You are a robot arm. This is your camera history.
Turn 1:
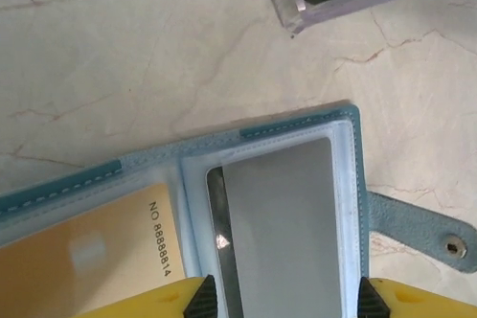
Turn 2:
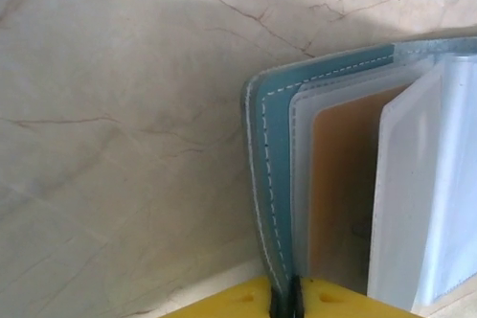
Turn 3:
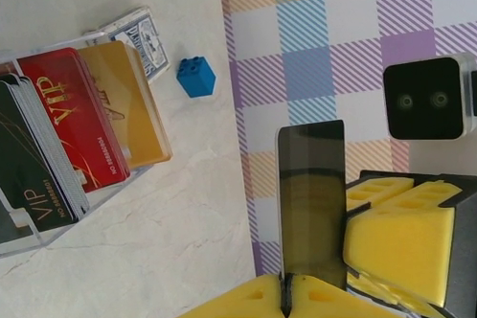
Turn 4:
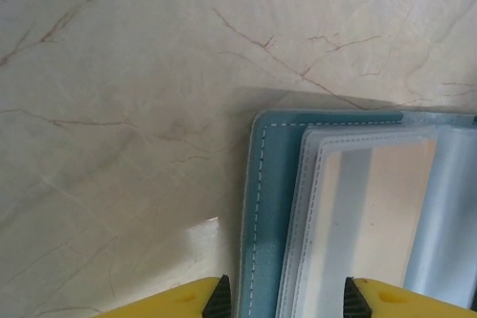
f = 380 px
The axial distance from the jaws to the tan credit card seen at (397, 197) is 37 millimeters.
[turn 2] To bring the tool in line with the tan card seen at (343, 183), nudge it right.
